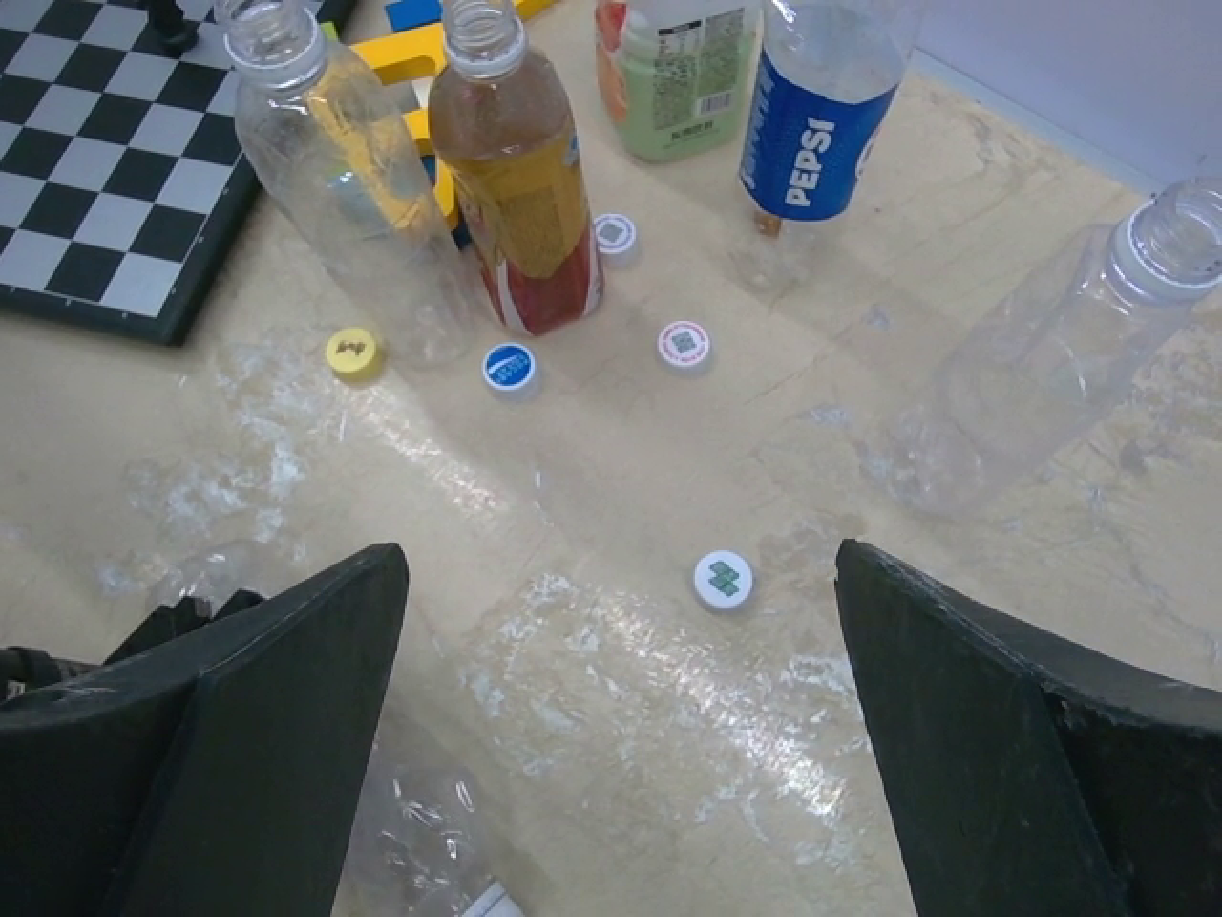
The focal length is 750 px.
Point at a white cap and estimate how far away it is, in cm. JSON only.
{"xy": [722, 581], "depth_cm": 36.9}
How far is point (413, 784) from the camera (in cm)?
35.0
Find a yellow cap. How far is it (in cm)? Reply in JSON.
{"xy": [354, 352], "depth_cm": 41.7}
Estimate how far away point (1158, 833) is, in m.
0.060
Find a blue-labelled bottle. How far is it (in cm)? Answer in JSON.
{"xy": [833, 62], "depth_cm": 29.6}
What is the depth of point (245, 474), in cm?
40.4
